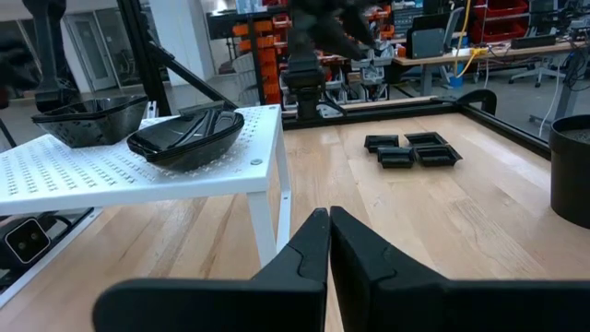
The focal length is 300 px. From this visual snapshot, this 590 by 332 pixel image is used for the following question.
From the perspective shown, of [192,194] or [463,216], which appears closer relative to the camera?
[192,194]

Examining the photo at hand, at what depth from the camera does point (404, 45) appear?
2.28m

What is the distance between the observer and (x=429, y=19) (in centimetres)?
212.5

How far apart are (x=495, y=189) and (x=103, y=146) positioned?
495 millimetres

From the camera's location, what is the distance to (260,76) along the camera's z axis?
8.597 feet

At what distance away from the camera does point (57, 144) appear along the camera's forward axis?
1.153 feet

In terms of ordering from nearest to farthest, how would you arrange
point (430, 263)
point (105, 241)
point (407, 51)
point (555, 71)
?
point (430, 263), point (105, 241), point (407, 51), point (555, 71)

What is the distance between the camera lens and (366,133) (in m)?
0.66

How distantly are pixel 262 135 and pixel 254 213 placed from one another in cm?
9.5

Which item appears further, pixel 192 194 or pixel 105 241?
pixel 105 241

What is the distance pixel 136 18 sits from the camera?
59.1cm

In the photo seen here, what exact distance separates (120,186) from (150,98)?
533 mm

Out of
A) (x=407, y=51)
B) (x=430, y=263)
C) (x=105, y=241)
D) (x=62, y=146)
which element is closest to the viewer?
(x=430, y=263)

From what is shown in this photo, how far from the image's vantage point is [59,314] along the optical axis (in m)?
0.29

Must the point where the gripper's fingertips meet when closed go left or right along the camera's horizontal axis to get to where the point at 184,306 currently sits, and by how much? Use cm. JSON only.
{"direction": "left", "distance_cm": 2.3}

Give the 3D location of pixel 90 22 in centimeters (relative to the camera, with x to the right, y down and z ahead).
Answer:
(-279.9, -197.8, 400.3)

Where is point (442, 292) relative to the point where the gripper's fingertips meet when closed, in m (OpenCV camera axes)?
(0.007, -0.003, -0.073)

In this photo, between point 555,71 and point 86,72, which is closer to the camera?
point 555,71

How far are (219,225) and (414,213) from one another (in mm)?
255

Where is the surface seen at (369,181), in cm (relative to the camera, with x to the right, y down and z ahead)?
(11.4, 2.1, 46.6)

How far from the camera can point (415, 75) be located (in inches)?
123.66

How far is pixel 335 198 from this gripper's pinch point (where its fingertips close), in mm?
327

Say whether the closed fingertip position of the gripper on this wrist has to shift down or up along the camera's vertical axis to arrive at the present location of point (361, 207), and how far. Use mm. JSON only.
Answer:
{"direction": "down", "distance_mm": 35}

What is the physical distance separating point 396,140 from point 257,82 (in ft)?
7.38

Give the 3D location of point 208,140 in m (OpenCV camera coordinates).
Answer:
(-0.065, -0.020, 0.219)

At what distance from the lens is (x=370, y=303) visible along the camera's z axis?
0.06m

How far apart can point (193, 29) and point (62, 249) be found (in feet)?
14.31
